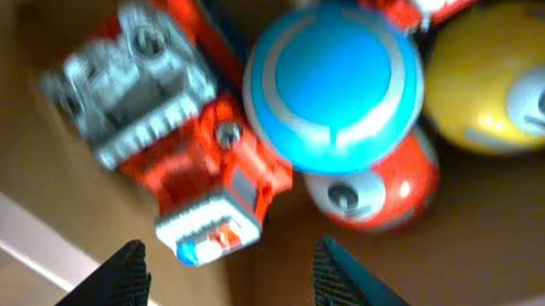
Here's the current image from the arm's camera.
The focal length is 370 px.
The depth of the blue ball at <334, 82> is 4 inches.
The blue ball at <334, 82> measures 2 inches across.
